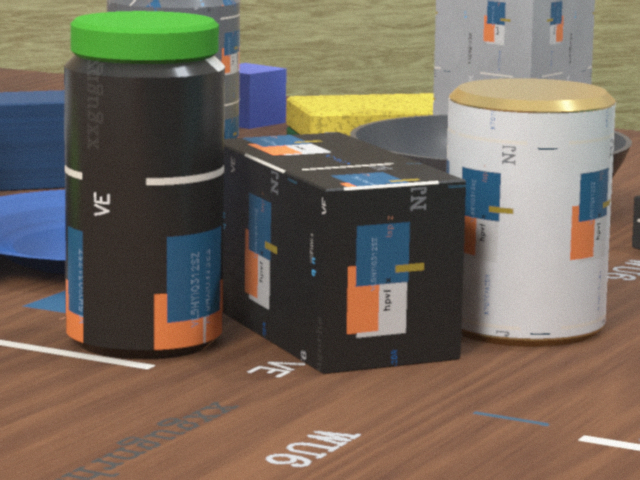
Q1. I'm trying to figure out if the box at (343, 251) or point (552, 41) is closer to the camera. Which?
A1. the box at (343, 251)

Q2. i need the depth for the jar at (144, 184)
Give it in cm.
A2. 95.9 centimetres

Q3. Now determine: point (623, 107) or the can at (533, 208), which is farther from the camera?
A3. point (623, 107)

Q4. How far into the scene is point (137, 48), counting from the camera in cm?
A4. 95.0 centimetres

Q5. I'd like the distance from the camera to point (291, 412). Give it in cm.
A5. 91.0 centimetres

